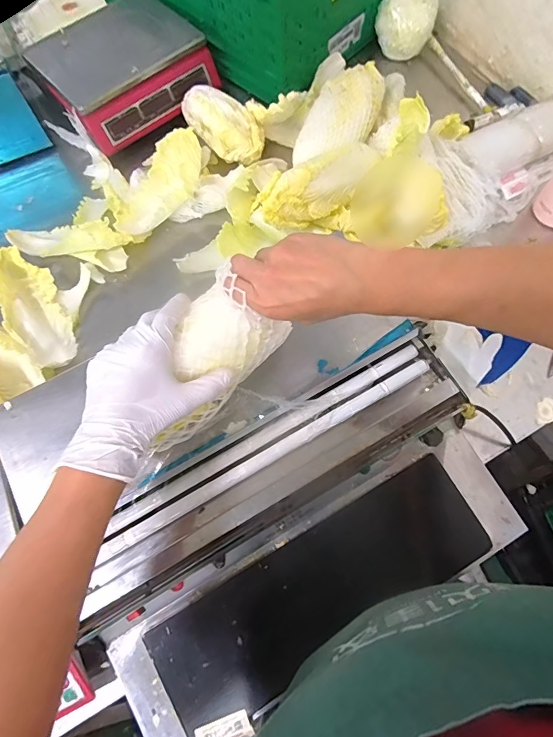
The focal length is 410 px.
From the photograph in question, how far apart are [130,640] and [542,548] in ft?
2.447

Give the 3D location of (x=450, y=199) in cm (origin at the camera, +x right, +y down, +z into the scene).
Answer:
(27.4, -26.5, 65.8)

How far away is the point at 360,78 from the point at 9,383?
0.795 m

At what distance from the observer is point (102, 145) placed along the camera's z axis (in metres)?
0.801

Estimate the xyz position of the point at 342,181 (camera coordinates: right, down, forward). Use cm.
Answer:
(10.7, -30.1, 67.3)

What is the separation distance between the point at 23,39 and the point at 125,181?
95.4cm

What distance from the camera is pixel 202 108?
776mm

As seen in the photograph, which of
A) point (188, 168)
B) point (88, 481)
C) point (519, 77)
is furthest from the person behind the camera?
point (519, 77)

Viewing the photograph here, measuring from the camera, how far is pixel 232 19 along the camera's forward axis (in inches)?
31.23

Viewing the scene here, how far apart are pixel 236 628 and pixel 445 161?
0.735m

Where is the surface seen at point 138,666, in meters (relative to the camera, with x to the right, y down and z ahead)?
(-0.147, 0.316, 0.426)

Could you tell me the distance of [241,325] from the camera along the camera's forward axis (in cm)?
38.4

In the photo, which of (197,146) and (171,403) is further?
(197,146)

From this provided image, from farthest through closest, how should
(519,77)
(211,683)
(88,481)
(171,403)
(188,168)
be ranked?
(519,77) → (188,168) → (211,683) → (171,403) → (88,481)

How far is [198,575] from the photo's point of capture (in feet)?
1.466

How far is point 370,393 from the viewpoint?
47.2 centimetres

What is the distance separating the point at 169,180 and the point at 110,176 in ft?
0.425

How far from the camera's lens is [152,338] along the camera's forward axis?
1.155 feet

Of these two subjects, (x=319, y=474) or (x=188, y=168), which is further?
(x=188, y=168)

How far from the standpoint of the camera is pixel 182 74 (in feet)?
2.685

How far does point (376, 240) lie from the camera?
0.692 metres

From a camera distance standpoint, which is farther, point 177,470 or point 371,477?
point 371,477

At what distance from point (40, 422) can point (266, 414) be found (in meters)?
0.263
